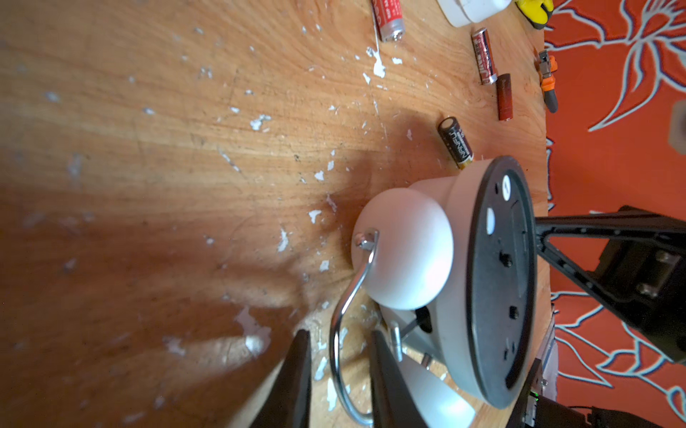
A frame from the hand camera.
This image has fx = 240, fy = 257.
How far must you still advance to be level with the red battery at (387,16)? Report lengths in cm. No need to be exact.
10 cm.

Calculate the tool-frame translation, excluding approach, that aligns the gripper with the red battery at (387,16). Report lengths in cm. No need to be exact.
Right: 2 cm and up: 12 cm.

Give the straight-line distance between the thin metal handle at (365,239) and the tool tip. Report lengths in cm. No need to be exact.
4 cm.

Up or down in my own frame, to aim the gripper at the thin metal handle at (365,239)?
Up.

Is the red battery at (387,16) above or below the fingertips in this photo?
Above.

